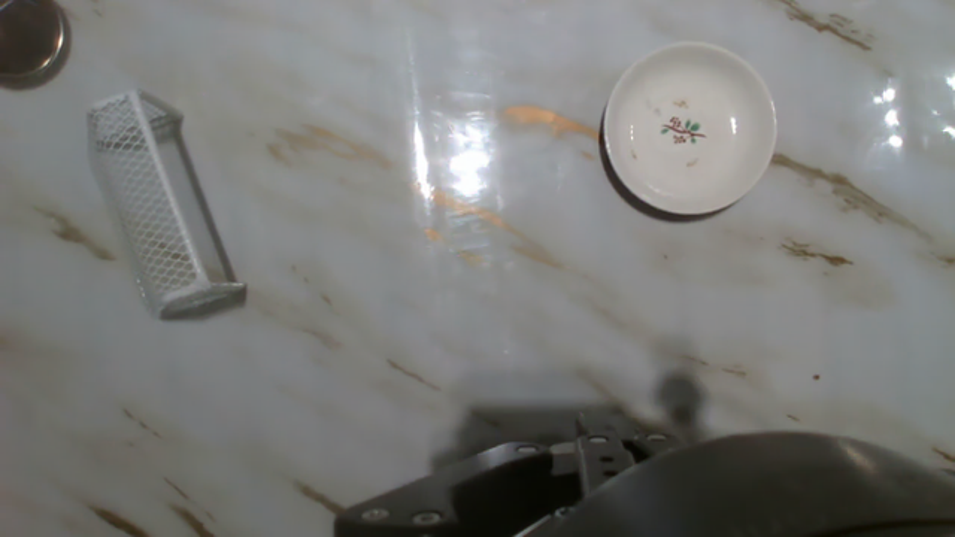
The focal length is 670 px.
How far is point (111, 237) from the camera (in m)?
0.411
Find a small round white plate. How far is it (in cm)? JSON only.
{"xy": [691, 112], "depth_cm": 42.0}
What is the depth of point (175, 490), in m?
0.412
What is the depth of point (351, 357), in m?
0.415
